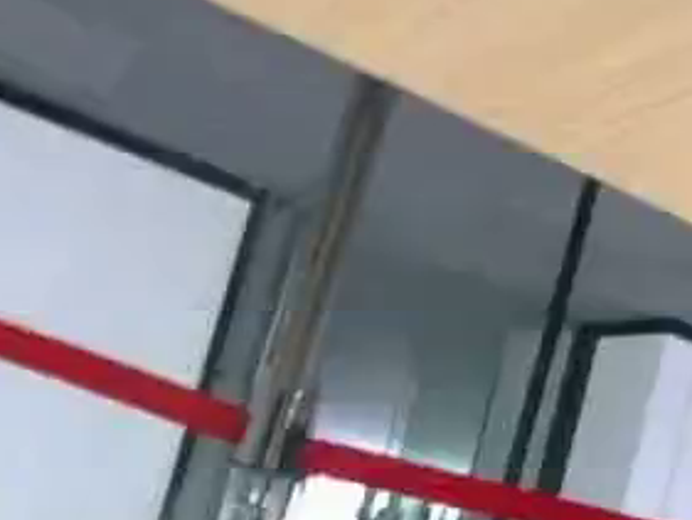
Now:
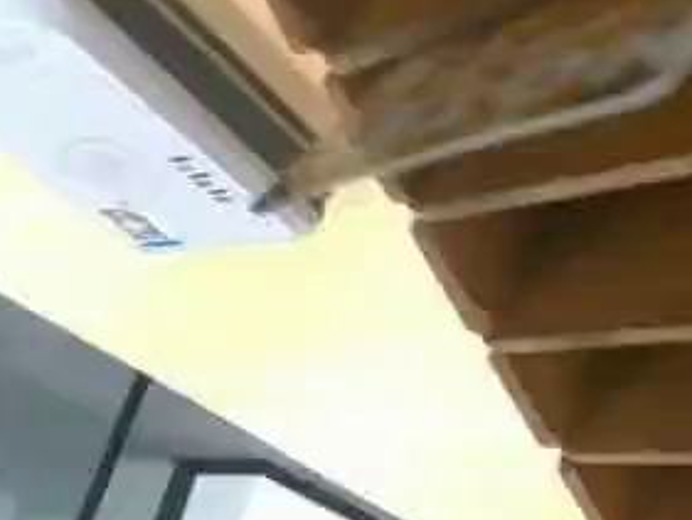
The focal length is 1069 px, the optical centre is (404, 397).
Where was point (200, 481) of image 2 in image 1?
[603, 346]
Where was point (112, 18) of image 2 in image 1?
out of view
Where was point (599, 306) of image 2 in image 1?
out of view
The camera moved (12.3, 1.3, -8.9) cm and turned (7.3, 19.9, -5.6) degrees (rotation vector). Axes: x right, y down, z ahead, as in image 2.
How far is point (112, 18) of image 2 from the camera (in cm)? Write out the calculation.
Match in image 1: out of view, so can't triangulate
Estimated depth: about 26.4 cm
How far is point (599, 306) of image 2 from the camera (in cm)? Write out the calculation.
Match in image 1: out of view, so can't triangulate
Estimated depth: about 16.0 cm
